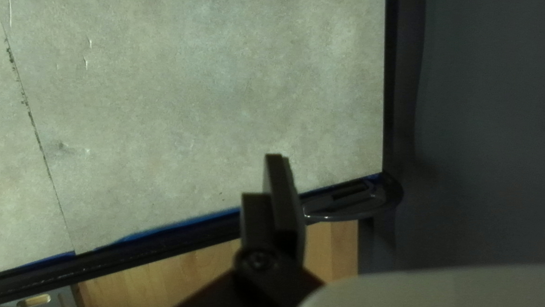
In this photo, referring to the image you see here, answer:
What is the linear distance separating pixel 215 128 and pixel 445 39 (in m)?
0.233

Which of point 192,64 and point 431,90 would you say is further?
point 431,90

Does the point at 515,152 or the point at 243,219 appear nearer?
the point at 243,219

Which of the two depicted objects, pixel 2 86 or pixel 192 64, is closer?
pixel 2 86

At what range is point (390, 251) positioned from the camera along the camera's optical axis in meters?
0.631

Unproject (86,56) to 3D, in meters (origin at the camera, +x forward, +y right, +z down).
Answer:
(0.355, -0.141, -0.073)

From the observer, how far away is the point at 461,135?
483 mm

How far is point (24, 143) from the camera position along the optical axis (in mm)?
362

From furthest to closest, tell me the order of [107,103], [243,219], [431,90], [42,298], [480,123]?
[431,90] → [480,123] → [42,298] → [107,103] → [243,219]

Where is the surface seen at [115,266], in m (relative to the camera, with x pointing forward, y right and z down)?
(0.422, -0.141, 0.102)

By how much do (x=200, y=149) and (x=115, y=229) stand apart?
0.343ft

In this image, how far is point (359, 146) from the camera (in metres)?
0.483

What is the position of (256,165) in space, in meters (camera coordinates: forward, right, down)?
(0.448, -0.015, 0.011)

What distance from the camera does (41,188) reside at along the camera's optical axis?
38.0 cm

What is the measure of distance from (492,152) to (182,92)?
0.278 metres

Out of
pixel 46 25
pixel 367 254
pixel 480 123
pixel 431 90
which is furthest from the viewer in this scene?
pixel 367 254

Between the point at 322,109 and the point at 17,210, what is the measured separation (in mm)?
278

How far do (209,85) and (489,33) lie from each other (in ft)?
0.780

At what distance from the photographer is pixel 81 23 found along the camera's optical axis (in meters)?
0.345

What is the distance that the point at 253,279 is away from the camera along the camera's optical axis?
10.1cm

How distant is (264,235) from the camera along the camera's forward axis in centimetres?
12.0

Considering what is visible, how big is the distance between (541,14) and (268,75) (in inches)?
8.15

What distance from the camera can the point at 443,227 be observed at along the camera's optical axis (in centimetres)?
53.5
